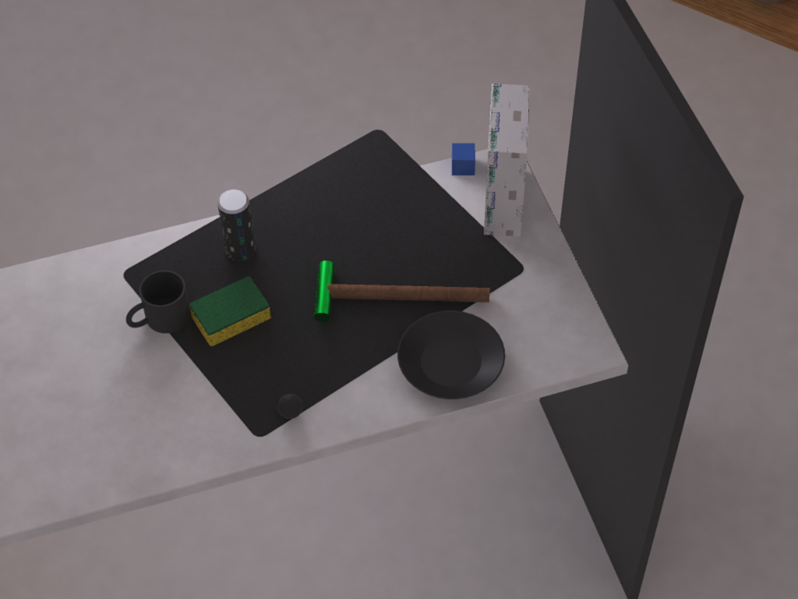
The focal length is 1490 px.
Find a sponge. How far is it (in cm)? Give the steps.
Position in the image: (230, 310)
Edge pixels: (198, 325), (262, 295)
Apparent size = √((262 - 198)² + (325 - 295)²) = 71 px
Physical size ≈ 11.9 cm
Depth = focal length · physical size / apparent size = 1490 · 11.9 / 71 = 249.7 cm
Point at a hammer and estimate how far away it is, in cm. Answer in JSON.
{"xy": [385, 292], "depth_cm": 251.6}
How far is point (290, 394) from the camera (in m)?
2.383
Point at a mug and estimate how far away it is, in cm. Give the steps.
Position in the image: (162, 303)
Edge pixels: (155, 331), (166, 270)
Apparent size = √((166 - 155)² + (331 - 270)²) = 62 px
Physical size ≈ 10.3 cm
Depth = focal length · physical size / apparent size = 1490 · 10.3 / 62 = 247.5 cm
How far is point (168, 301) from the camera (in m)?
2.535
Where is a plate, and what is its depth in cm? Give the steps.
Position in the image: (451, 355)
Edge pixels: (397, 354), (504, 354)
Apparent size = 504 - 397 = 107 px
Physical size ≈ 17.4 cm
Depth = focal length · physical size / apparent size = 1490 · 17.4 / 107 = 242.3 cm
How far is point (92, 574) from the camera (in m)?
3.277
